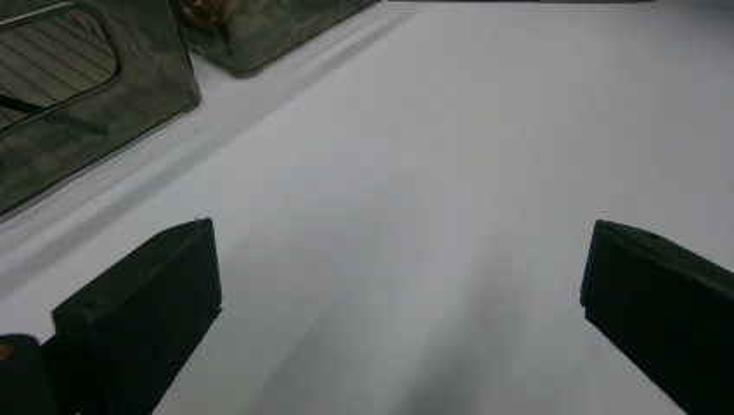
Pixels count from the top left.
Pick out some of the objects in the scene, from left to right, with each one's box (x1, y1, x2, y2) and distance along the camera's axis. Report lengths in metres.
transparent gray plastic bin: [0, 0, 201, 218]; 0.194 m
transparent gray plastic bin: [175, 0, 379, 78]; 0.194 m

